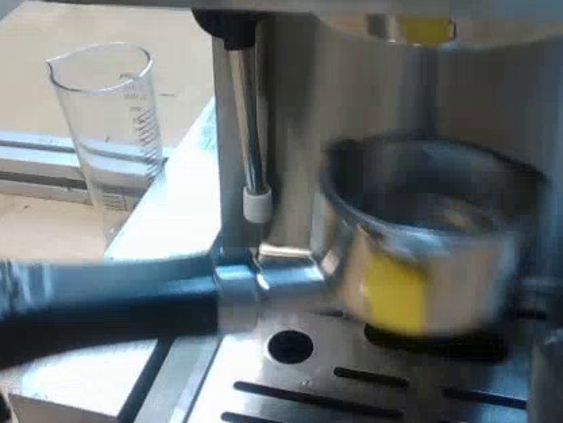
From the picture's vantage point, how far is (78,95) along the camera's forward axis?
40.6 cm

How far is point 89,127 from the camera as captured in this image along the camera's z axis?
16.54 inches

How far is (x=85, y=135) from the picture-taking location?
426 millimetres

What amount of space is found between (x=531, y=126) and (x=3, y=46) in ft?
1.714

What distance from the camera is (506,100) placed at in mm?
316

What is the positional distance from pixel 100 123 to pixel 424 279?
0.238m

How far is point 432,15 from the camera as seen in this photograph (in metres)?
0.183

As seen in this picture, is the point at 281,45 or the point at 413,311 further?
the point at 281,45

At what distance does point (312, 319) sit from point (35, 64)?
1.395 ft

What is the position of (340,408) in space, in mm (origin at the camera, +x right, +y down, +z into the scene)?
(23, 75, 315)

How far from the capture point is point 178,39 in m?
0.689

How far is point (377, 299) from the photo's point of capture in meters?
0.238

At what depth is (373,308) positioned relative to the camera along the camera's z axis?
0.787 ft

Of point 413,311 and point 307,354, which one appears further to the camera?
point 307,354

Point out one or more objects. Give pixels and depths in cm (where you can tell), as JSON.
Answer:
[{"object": "drip tray", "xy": [369, 411], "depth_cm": 31.3}, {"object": "metal holder", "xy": [423, 235]}, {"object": "steam wand", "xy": [245, 120], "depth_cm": 34.0}, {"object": "measuring glass", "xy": [110, 120]}]

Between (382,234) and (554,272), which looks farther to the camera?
(554,272)

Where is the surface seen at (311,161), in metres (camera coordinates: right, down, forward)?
(0.013, -0.021, 0.354)

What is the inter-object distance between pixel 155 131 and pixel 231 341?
0.490ft
